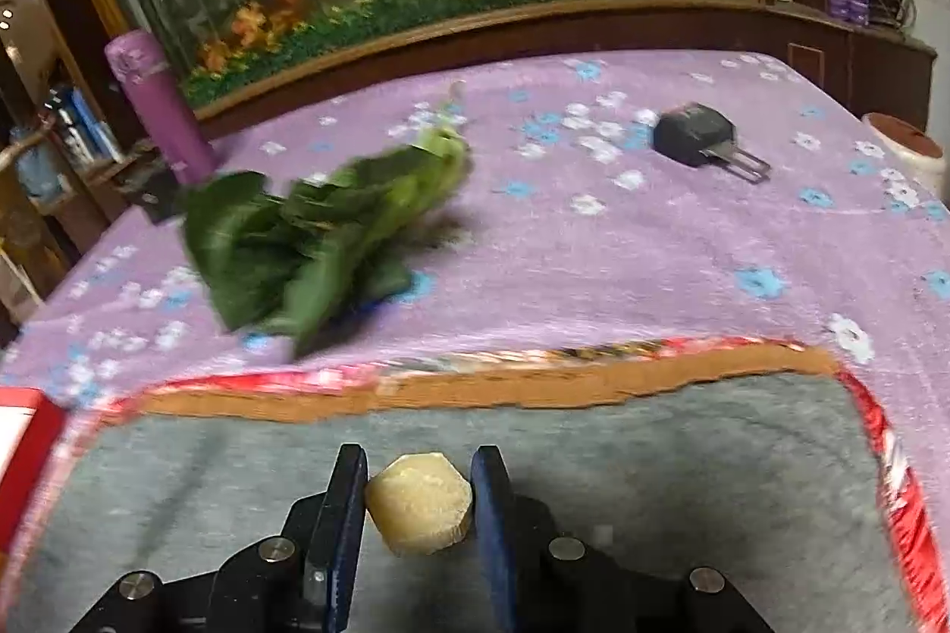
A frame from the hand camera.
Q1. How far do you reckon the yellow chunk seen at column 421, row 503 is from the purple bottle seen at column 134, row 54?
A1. 58.4 centimeters.

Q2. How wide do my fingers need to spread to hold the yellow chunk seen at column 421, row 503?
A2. 2.6 centimeters.

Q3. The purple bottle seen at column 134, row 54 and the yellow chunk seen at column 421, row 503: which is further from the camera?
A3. The purple bottle.

